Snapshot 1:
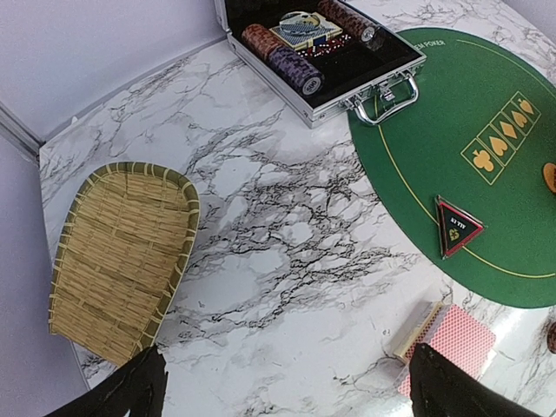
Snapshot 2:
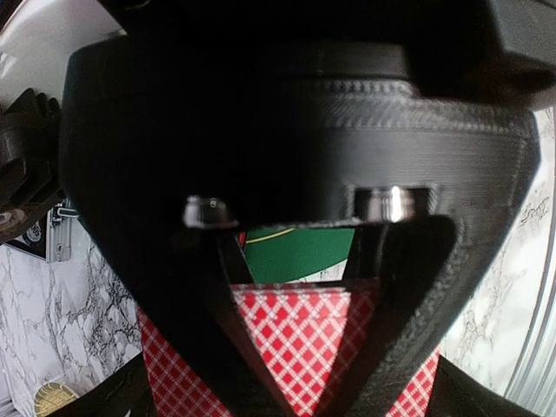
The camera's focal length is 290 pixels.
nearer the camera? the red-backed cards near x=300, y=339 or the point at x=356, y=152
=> the point at x=356, y=152
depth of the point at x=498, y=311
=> 18.9 cm
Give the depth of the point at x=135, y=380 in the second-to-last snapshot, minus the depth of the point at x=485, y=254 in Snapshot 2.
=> 3.7 cm
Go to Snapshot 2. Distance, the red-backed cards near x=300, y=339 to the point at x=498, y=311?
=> 22.8 cm
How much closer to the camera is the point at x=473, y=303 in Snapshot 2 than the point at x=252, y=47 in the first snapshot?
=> 16.6 cm
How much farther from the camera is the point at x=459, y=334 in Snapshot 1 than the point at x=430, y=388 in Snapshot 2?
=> 14.7 cm
